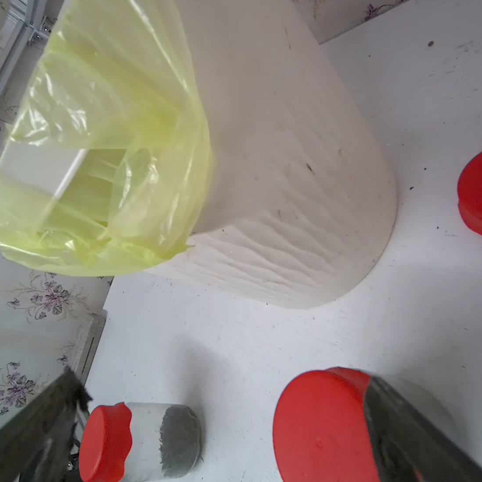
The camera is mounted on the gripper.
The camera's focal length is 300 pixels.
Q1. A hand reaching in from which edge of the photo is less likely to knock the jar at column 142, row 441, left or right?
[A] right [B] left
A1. A

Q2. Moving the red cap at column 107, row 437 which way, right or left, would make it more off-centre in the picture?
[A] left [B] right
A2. A

